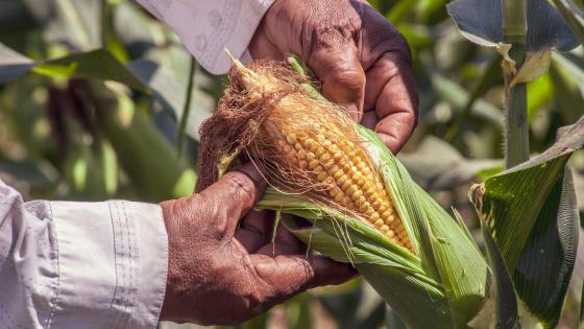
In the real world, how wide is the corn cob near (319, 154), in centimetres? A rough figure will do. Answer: Best guess: 6 centimetres.
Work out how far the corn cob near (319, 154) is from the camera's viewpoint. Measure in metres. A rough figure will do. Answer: About 0.99 metres.
